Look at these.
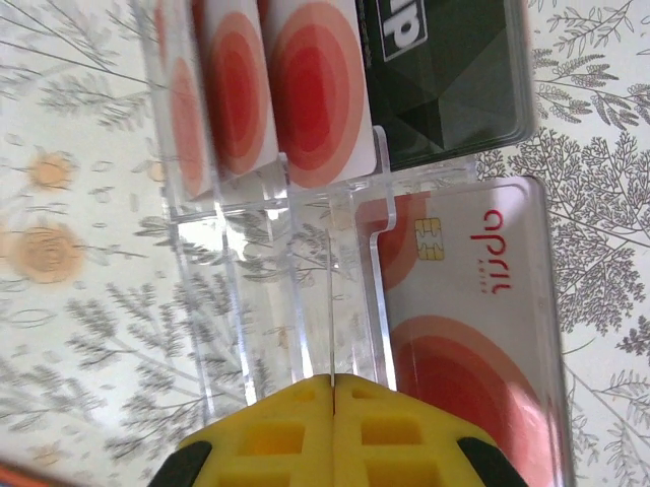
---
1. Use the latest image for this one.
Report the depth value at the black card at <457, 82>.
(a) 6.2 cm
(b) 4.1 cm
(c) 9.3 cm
c
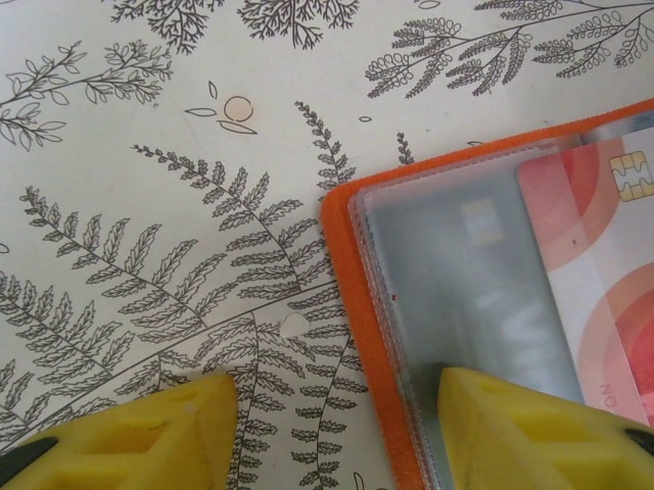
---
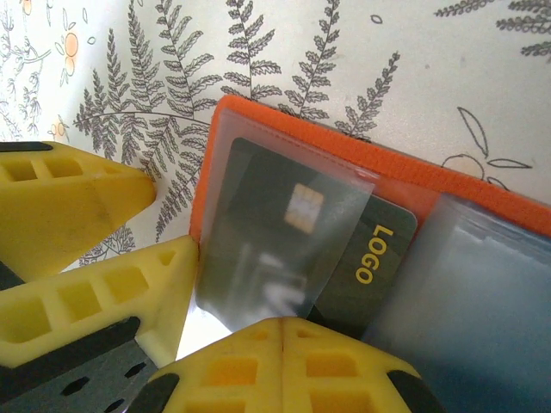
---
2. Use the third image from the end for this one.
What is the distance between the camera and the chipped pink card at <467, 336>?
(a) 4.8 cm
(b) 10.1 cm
b
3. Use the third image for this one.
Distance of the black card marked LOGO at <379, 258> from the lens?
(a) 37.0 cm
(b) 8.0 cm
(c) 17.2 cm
b
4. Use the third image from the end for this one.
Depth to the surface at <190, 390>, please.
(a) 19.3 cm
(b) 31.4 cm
a
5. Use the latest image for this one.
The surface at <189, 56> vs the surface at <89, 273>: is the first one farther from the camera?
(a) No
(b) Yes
b
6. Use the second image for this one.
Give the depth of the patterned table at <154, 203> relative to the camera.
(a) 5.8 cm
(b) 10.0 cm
b
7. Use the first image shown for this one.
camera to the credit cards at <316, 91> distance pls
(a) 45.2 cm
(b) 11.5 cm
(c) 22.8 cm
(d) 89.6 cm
b
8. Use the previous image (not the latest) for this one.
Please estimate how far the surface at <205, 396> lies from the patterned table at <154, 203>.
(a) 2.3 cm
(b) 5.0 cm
b
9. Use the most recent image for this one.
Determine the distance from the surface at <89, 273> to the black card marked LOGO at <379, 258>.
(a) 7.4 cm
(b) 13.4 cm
a
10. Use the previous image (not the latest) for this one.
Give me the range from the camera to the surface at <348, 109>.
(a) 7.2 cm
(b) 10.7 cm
b
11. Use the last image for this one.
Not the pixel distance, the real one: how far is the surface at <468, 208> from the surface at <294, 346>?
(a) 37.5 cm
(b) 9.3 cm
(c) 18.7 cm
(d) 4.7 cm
d
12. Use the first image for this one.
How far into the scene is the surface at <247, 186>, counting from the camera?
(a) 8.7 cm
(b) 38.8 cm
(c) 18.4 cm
c
